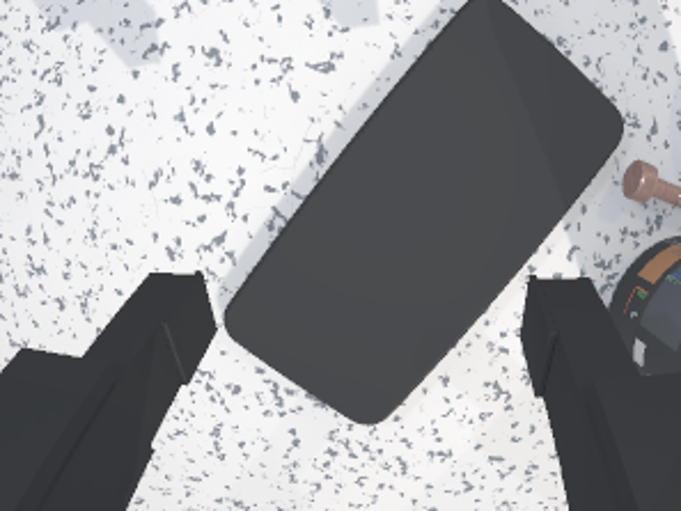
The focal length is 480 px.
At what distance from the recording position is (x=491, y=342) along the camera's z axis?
6.93 inches

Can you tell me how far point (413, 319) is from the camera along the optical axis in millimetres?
167

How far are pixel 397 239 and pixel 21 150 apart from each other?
0.160m

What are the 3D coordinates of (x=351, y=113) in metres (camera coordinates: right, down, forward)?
(0.003, -0.048, 0.159)

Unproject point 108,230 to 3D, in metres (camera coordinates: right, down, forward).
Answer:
(-0.092, -0.009, 0.175)

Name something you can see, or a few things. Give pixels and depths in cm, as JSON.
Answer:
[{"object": "bolt", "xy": [647, 184], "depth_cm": 14.2}, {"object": "phone", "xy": [425, 214], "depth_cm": 15.7}]

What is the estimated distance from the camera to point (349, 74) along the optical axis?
0.155 m

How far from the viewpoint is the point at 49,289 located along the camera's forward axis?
184 mm

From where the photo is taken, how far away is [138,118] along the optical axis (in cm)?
16.4

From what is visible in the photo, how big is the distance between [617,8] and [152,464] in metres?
0.278

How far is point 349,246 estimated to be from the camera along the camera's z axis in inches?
6.37

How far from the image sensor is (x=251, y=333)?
6.78 inches

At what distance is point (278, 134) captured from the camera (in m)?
0.162
